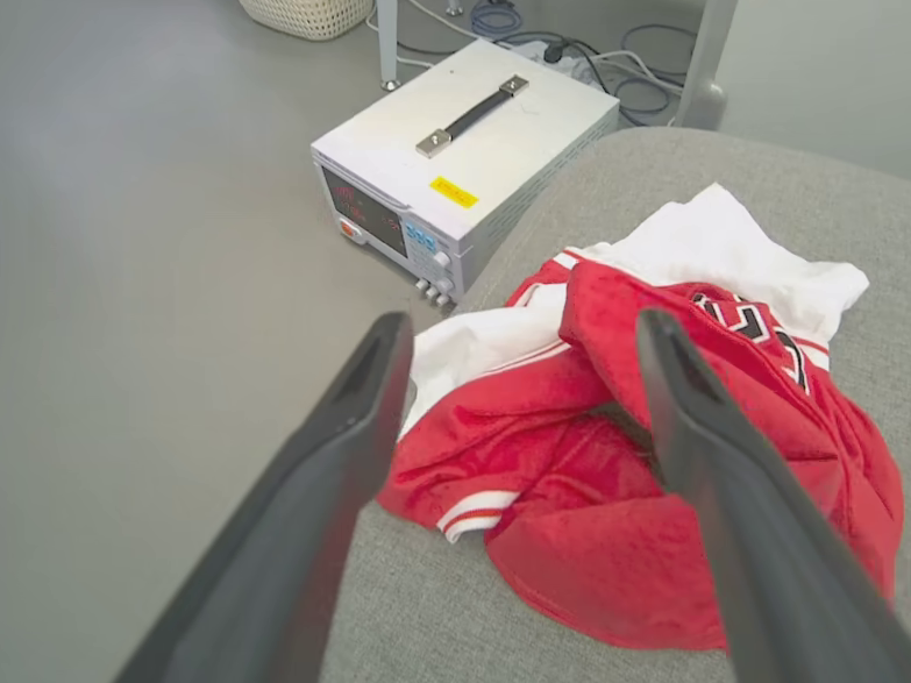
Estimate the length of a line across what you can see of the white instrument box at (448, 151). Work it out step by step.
Physical span: about 35.6 cm
Opposite edges: (364, 244), (533, 59)
Apparent span = sqrt((533 - 364)^2 + (244 - 59)^2) = 251 px
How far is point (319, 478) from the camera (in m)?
0.07
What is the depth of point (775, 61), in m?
0.60
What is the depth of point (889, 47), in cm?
53.4
